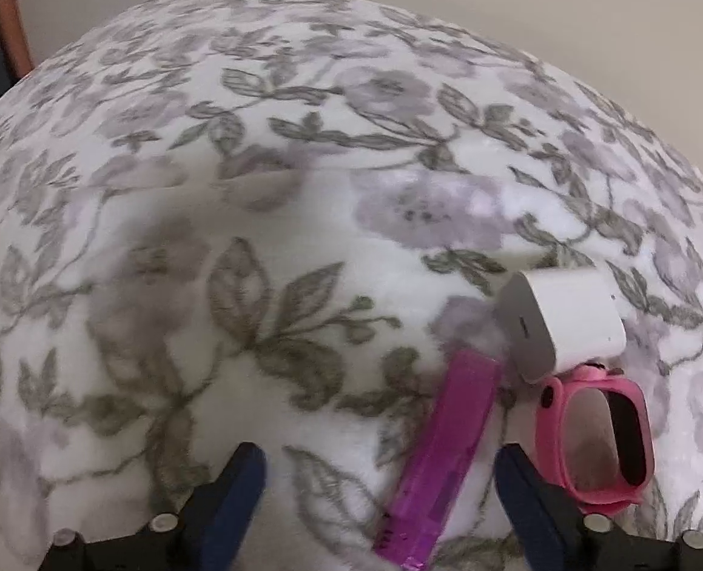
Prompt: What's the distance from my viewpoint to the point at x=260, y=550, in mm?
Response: 97 mm

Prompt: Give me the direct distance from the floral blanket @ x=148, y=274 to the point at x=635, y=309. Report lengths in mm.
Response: 235 mm

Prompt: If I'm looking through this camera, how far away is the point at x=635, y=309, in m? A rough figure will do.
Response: 0.15 m

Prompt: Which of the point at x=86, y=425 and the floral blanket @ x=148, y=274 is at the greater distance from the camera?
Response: the floral blanket @ x=148, y=274

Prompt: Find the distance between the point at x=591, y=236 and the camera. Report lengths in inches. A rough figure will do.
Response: 7 in

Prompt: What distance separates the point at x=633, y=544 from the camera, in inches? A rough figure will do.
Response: 2 in

